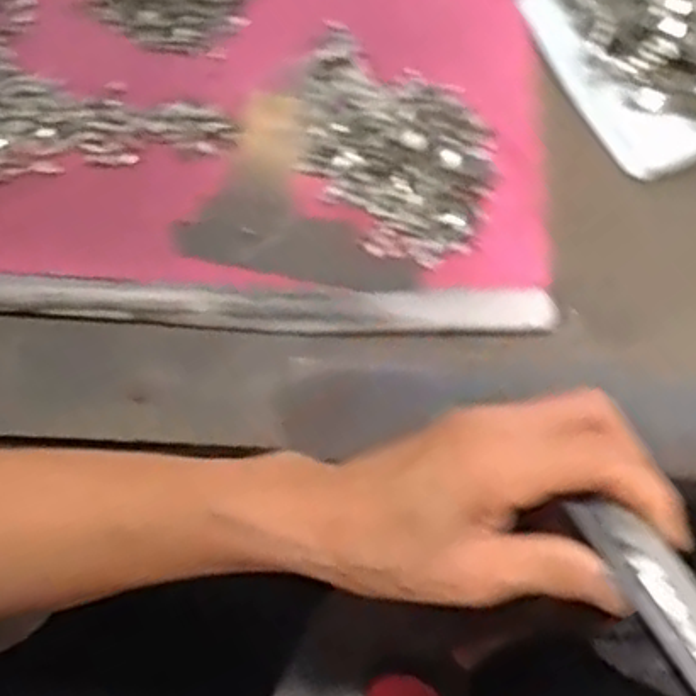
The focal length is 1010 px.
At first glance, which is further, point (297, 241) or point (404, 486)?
point (297, 241)

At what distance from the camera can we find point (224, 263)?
0.506m

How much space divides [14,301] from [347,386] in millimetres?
168

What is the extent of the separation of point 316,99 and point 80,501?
0.806 ft

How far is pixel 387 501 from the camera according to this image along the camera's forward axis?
1.229 ft

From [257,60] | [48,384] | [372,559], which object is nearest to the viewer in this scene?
[372,559]

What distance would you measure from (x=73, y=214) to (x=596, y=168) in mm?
274

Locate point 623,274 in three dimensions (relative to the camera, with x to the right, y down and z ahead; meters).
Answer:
(0.139, -0.037, 0.507)

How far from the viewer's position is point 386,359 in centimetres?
49.7

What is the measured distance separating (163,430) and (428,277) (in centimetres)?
14.9

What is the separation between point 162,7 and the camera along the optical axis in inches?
21.51

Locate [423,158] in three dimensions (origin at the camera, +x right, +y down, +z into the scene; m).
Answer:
(0.039, -0.098, 0.516)

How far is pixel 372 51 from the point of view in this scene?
1.843 ft

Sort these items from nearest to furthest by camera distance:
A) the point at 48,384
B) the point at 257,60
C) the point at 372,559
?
1. the point at 372,559
2. the point at 48,384
3. the point at 257,60

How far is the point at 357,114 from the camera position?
0.526 meters

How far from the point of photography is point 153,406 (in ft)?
1.615

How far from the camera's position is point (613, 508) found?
37.8 cm

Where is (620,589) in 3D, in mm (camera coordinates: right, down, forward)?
(98, 86, 376)

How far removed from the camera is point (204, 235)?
508mm

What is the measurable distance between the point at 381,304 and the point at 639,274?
13.1 centimetres

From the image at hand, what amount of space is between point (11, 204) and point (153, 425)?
0.137 meters

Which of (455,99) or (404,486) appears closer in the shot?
(404,486)

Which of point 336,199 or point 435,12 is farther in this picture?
point 435,12
